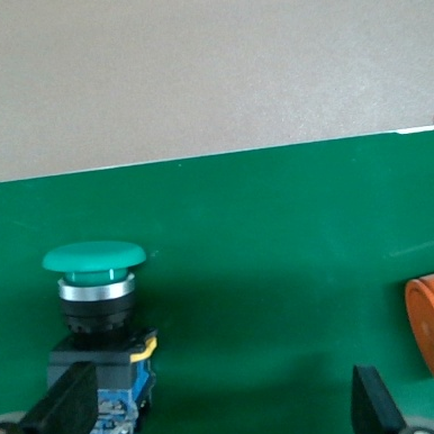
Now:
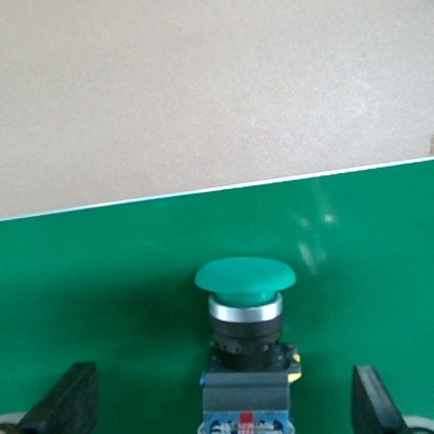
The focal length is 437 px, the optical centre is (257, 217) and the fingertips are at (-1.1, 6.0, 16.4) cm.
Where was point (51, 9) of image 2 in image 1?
out of view
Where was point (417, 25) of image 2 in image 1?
[421, 3]
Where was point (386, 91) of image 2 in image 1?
[389, 69]
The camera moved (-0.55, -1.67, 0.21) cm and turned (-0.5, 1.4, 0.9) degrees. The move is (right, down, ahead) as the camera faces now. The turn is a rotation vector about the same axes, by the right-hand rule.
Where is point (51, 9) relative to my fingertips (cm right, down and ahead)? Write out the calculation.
In image 1: out of view, so can't triangulate
Depth by eye ≈ 25.0 cm
Right of the camera ≈ -11.9 cm
Down from the camera ≈ -12.1 cm
From the fingertips = (right, down, depth) - fingertips = (-11.9, -12.1, 25.0) - (-1.1, 6.0, 16.4) = (-10.8, -18.1, 8.6) cm
Between the fingers? no
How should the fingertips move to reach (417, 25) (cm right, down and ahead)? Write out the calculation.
In image 1: (421, 3)
Lens distortion: small
With the camera's turn undone = (421, 3) rotated by (0.5, -1.4, -0.9) degrees = (406, -2)
Shift in y = -2 - 25 = -27 px
Pixels from centre = -2 - 217 = -219 px
Depth = (focal length · move down - pixels from centre · move ahead) / shift = (437 · (-1.67) - (-219) · 0.21) / (-27) = (-729.79 - (-45.99)) / (-27) = -683.8 / (-27) = 25.3 cm
Right of the camera ≈ 9.4 cm
Down from the camera ≈ -11.3 cm
From the fingertips = (right, down, depth) - fingertips = (9.4, -11.3, 25.3) - (-1.1, 6.0, 16.4) = (10.5, -17.3, 8.9) cm
Between the fingers? no
